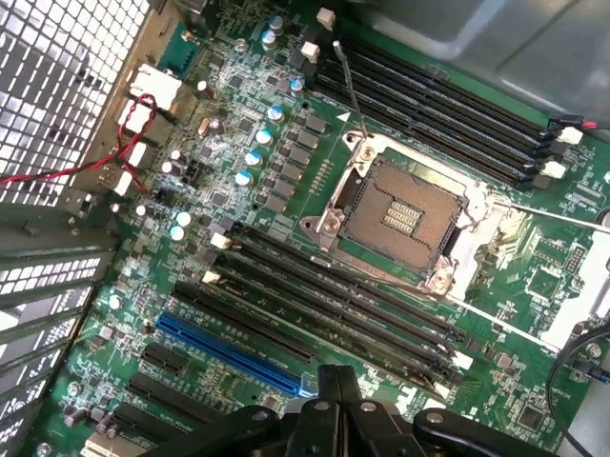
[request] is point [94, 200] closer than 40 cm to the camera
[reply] yes
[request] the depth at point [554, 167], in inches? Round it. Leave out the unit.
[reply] 8
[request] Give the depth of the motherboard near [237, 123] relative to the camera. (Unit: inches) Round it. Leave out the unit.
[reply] 9
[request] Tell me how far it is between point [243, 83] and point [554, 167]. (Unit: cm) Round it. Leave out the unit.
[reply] 18
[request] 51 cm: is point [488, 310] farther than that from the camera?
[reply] no
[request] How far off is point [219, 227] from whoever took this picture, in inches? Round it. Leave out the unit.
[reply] 9
